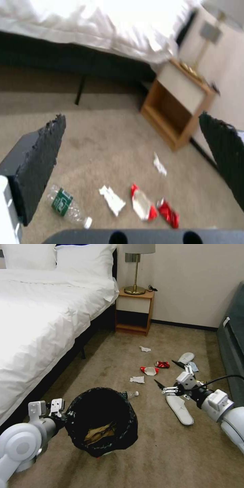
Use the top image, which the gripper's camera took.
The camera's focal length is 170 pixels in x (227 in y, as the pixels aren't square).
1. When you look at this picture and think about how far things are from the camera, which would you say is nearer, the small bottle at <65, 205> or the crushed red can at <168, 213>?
The small bottle, by the look of it.
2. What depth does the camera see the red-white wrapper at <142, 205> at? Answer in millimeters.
It's roughly 757 millimeters from the lens.
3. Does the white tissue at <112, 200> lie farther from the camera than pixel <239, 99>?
No.
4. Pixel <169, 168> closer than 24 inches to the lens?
No.
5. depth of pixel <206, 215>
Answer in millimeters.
About 993 millimeters.
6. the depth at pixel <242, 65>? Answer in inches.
50.9 inches from the camera.
